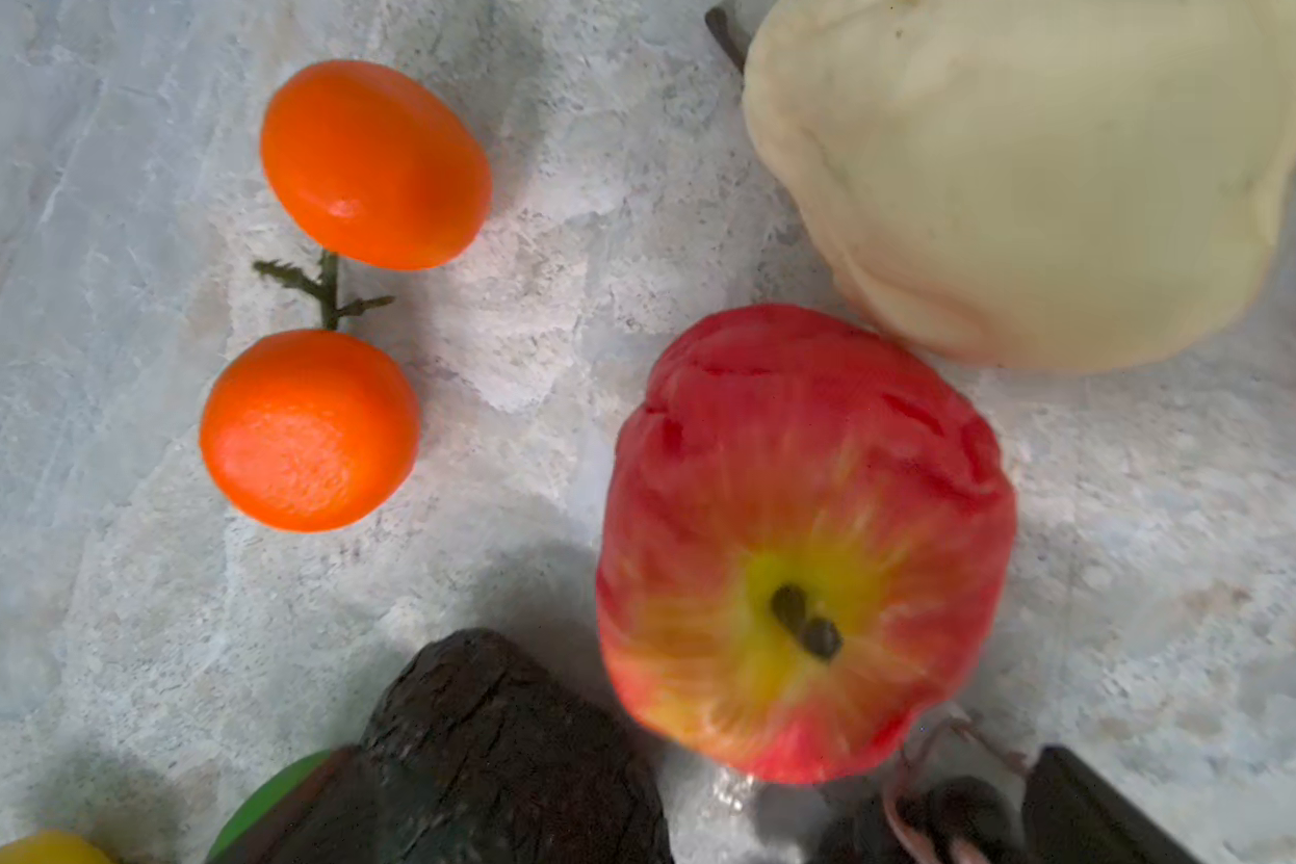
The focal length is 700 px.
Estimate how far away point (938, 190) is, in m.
0.093
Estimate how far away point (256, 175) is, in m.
0.183
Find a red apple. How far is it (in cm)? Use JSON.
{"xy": [812, 504], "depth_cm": 9.1}
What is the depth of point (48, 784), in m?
0.217
